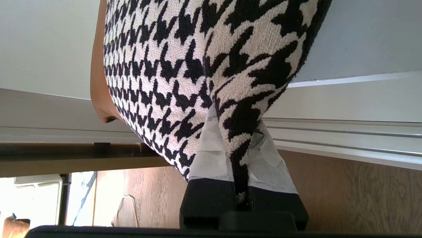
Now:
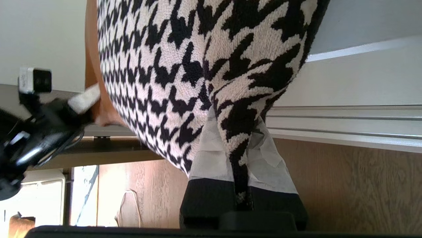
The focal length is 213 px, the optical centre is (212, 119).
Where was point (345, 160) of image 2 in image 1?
[346, 174]
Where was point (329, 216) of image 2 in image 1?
[328, 229]
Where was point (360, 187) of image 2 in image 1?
[360, 202]
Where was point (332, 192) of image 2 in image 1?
[332, 205]
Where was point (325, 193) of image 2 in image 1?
[325, 206]
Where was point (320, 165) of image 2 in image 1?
[320, 178]
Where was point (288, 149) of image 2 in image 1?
[289, 161]
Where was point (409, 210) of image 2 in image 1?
[409, 226]
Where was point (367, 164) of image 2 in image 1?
[367, 178]
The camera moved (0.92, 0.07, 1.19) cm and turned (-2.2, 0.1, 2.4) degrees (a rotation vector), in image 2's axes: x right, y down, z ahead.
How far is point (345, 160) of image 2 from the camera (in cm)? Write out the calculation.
Match in image 1: (346, 174)
Lens distortion: small
With the camera's turn undone = (346, 174) rotated by (2.2, -0.1, -2.4) degrees = (346, 160)
Parallax in x = 346 - 345 = 1 px, too small to triangulate
Depth by eye ≈ 66.3 cm
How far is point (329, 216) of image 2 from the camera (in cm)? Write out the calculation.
Match in image 1: (328, 229)
Lens distortion: small
With the camera's turn undone = (328, 229) rotated by (2.2, -0.1, -2.4) degrees = (330, 214)
Parallax in y = 214 - 216 = -2 px, too small to triangulate
Depth by eye ≈ 68.0 cm
